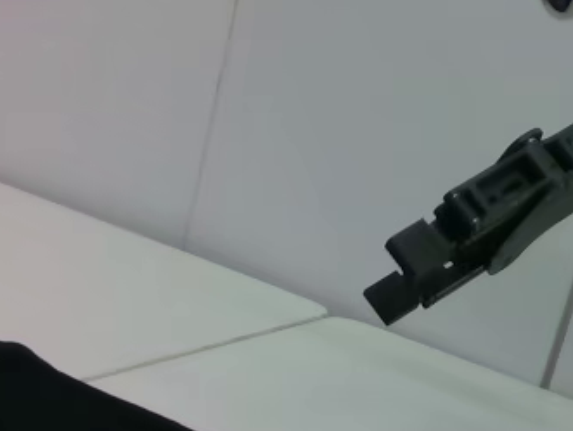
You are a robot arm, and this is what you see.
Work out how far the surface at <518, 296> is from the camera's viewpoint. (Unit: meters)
The camera is 0.89 meters from the surface at <518, 296>.
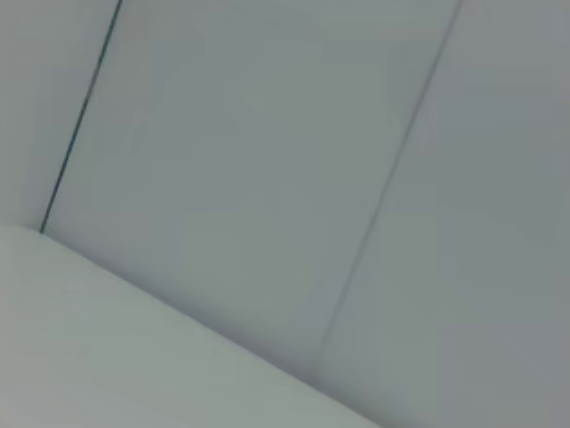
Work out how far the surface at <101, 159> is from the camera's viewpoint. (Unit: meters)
The camera is 1.16 meters from the surface at <101, 159>.
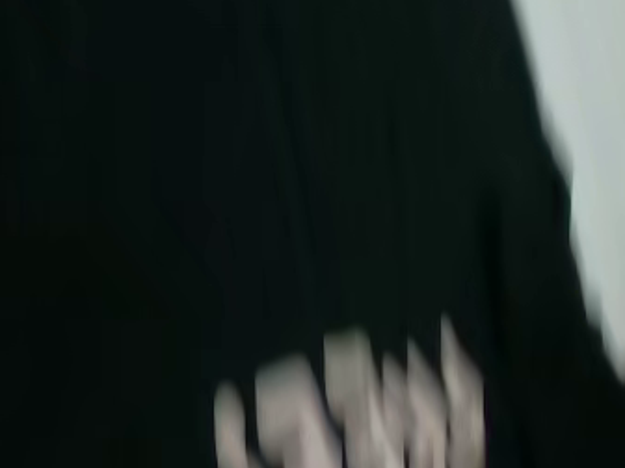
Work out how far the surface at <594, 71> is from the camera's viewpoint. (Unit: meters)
The camera is 0.78 meters from the surface at <594, 71>.
